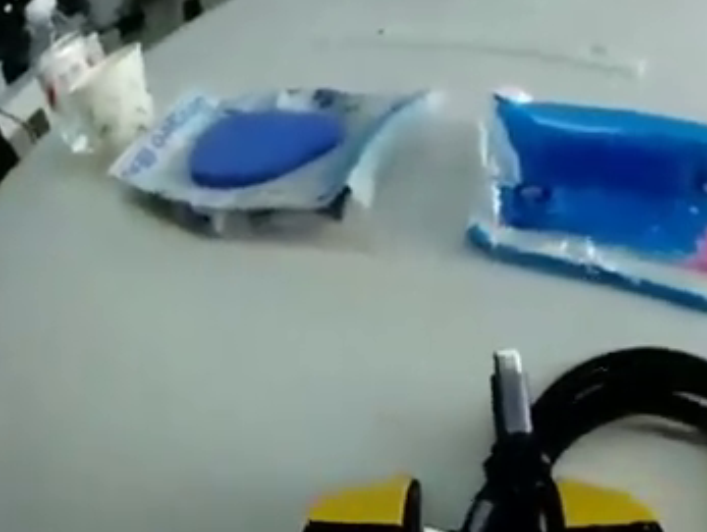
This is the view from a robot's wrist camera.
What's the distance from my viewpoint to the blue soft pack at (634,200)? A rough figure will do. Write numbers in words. One hundred fifty-four millimetres.
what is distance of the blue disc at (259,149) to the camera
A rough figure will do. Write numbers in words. Two hundred forty-three millimetres.
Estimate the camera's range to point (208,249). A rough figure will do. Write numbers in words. Two hundred fourteen millimetres.
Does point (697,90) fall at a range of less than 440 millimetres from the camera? Yes.
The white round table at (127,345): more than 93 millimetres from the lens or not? Yes.
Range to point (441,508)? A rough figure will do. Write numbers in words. One hundred eleven millimetres.
